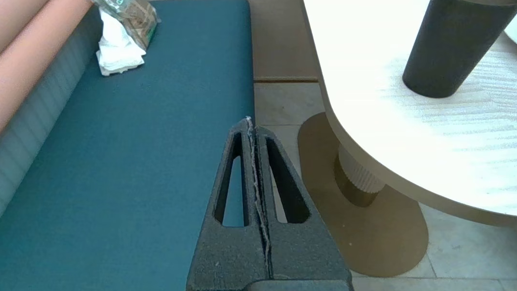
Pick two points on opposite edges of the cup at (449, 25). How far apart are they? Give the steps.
Actual size ≈ 7.8 cm
Endpoints: (427, 7), (485, 53)
Apparent size = √((485 - 427)² + (53 - 7)²) = 74 px
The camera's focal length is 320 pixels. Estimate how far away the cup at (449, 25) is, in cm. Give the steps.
Depth = focal length × actual size / apparent size = 320 × 7.8 / 74 = 33.7 cm
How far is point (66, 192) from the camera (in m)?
0.671
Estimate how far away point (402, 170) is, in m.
0.309
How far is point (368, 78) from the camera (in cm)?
40.7
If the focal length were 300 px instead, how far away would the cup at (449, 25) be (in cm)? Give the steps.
Depth = focal length × actual size / apparent size = 300 × 7.8 / 74 = 31.6 cm
